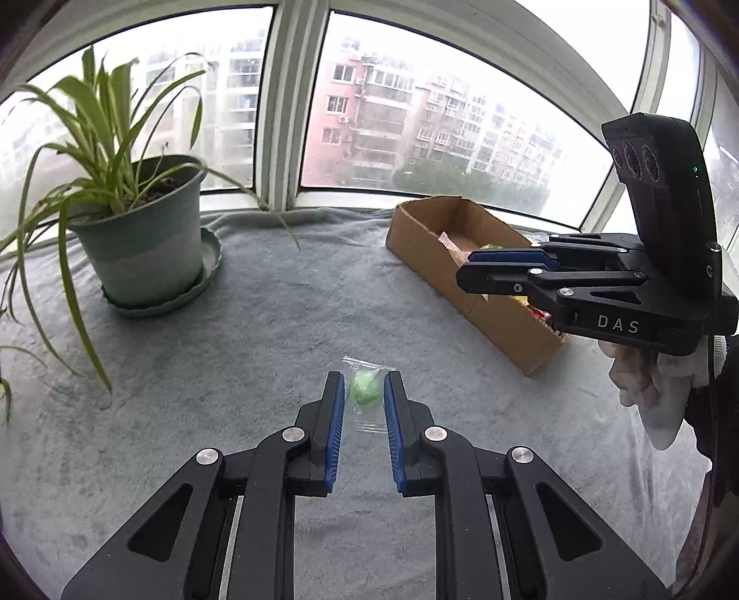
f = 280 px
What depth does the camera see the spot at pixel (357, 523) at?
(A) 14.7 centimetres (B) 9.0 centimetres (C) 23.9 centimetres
(A) 14.7 centimetres
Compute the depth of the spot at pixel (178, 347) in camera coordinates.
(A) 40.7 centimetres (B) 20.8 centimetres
(B) 20.8 centimetres
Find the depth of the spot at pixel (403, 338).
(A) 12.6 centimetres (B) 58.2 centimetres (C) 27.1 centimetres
(C) 27.1 centimetres
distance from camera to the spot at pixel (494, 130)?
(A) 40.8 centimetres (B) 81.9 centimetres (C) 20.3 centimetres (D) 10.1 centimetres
(A) 40.8 centimetres
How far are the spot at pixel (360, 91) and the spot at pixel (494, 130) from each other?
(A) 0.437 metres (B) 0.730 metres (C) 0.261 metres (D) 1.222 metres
(C) 0.261 metres
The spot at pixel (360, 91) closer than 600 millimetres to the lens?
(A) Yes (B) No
(A) Yes
